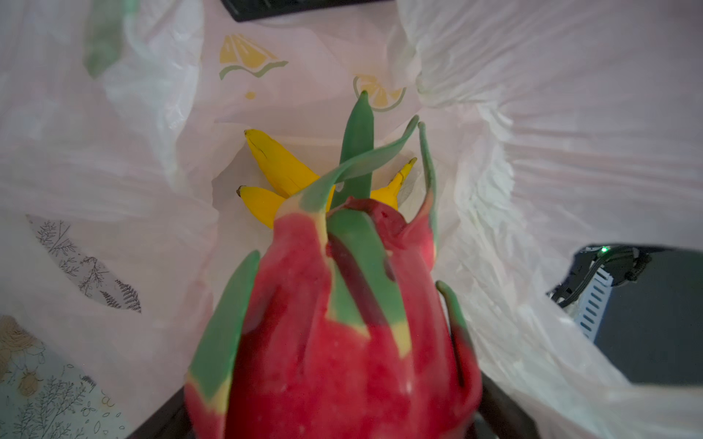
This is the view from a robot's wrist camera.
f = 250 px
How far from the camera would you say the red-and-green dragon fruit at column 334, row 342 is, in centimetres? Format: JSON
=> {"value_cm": 6.1}
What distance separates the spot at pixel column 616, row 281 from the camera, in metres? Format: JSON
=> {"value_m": 0.353}
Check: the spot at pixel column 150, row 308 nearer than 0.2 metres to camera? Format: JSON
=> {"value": false}
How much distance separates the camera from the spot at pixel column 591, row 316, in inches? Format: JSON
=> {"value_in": 13.3}
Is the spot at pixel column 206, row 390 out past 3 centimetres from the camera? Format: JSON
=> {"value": true}
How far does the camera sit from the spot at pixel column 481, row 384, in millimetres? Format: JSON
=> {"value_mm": 69}
